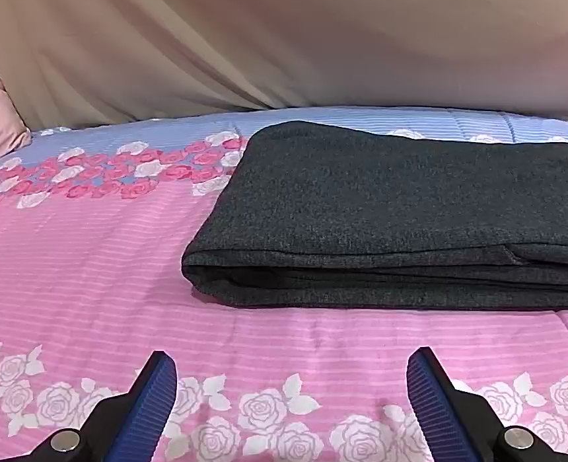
**Guess how far the spot at [2, 379] is from the lens. Report lengths in inches.**
7 in

**Which of the spot at [487, 148] and the spot at [390, 232] is at the front, depth-wise?**
the spot at [390, 232]

**For the spot at [479, 385] and the spot at [386, 275], which is farther from the camera?**
the spot at [386, 275]

**The spot at [26, 357] — depth (inches)?**
7 in

**Say the depth of the spot at [304, 197]. Report lengths in inches.**
10 in

